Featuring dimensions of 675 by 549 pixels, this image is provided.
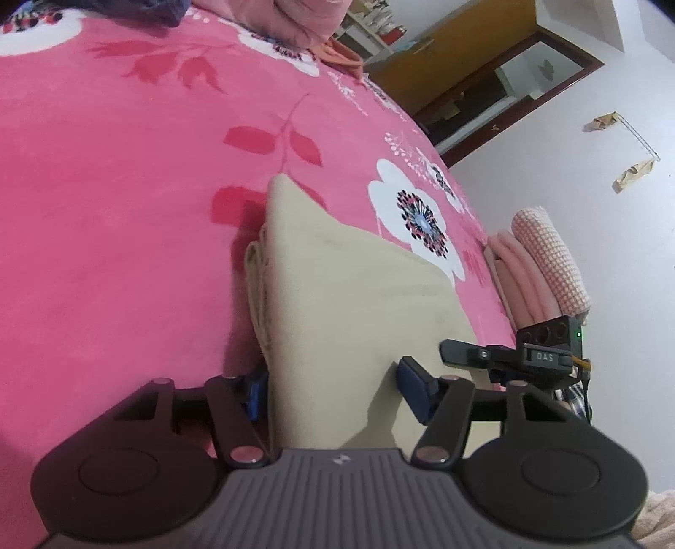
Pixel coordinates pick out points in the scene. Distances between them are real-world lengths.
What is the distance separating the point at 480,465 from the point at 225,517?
50mm

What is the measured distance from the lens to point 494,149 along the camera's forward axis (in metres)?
1.90

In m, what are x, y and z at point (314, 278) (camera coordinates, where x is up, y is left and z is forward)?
(0.004, 0.012, 0.141)

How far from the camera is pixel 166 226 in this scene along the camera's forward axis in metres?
0.13

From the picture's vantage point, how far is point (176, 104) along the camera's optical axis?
0.599 feet

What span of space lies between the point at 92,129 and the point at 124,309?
0.375 feet

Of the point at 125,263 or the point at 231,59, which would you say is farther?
the point at 231,59

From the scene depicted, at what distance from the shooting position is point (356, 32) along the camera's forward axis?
1.57 m

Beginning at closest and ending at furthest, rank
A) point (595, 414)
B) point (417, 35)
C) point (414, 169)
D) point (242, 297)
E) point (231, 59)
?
1. point (242, 297)
2. point (231, 59)
3. point (414, 169)
4. point (595, 414)
5. point (417, 35)

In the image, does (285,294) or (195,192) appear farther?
(195,192)

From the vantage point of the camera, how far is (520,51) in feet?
6.32

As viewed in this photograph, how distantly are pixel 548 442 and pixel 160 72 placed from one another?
321 mm

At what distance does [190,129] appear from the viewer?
18.3cm

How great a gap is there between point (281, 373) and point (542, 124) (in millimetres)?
2402

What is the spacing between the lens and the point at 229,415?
76mm

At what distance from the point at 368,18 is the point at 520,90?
83.20 inches

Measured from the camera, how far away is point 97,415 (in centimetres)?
7.4

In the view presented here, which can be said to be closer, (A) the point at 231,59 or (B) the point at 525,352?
(B) the point at 525,352

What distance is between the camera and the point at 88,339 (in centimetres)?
8.4

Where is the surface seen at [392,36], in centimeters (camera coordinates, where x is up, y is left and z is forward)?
(174.3, -36.3, 164.4)

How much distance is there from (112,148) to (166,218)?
0.06m

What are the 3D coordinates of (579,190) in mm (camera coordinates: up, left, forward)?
(584, -1432, 1413)

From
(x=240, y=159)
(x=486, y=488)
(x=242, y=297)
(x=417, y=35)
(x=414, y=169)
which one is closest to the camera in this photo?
(x=486, y=488)
